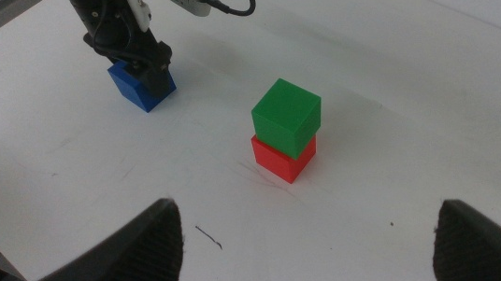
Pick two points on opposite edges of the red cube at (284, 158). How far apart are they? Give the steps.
Real span: about 6.3 cm
Opposite edges: (255, 158), (310, 159)
Apparent span = sqrt((310 - 255)^2 + (159 - 158)^2) = 55 px
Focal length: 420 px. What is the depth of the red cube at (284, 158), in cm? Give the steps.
Depth = focal length * real span / apparent span = 420 * 6.3 / 55 = 48.1 cm
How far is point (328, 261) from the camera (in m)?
0.42
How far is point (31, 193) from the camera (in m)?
0.49
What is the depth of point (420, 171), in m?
0.48
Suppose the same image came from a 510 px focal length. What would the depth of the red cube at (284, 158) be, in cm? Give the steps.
Depth = focal length * real span / apparent span = 510 * 6.3 / 55 = 58.4 cm
